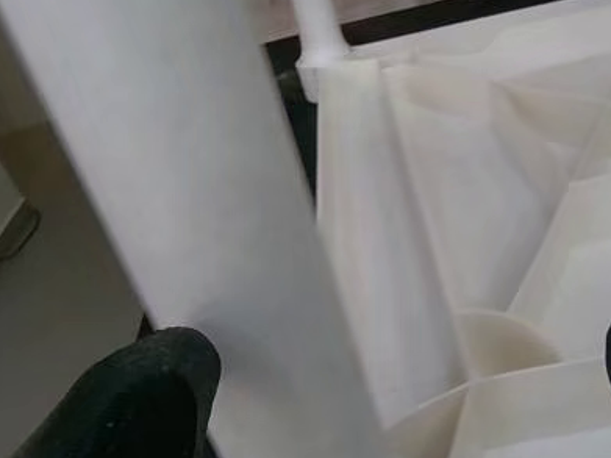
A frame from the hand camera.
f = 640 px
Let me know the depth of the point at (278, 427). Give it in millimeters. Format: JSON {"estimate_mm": 115}
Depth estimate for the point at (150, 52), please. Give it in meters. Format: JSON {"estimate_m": 0.091}
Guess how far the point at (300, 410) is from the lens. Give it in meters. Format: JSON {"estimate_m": 0.114}
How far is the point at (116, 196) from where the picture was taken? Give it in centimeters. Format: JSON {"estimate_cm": 10.0}
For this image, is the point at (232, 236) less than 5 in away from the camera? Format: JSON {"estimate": true}
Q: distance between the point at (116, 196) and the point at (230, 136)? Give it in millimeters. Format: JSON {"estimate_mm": 20}
